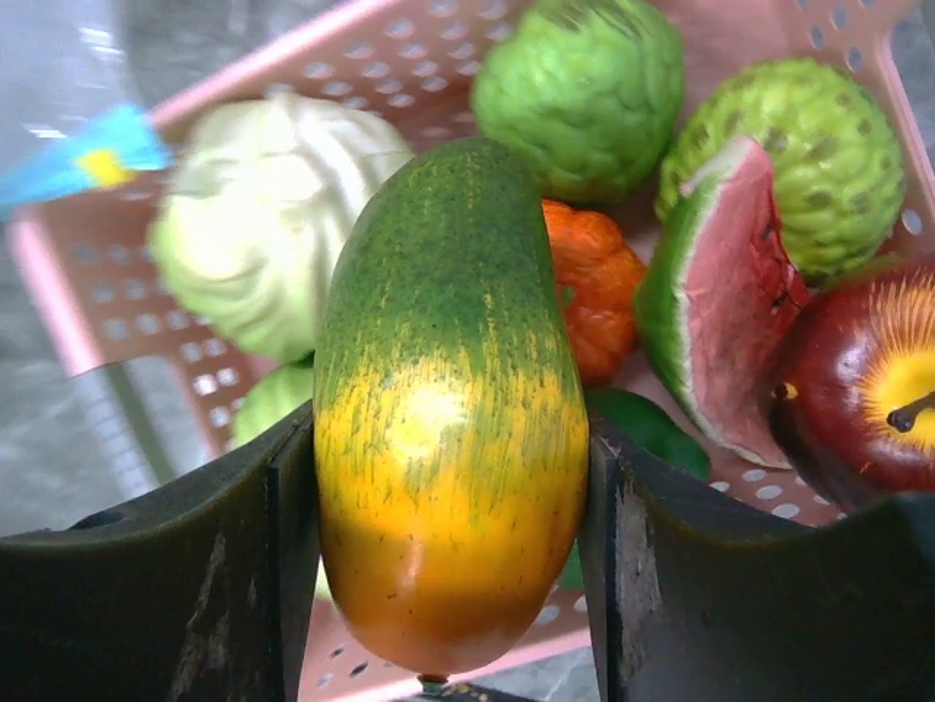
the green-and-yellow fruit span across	5 centimetres.
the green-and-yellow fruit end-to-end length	11 centimetres.
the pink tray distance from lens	17 centimetres.
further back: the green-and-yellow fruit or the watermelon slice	The watermelon slice.
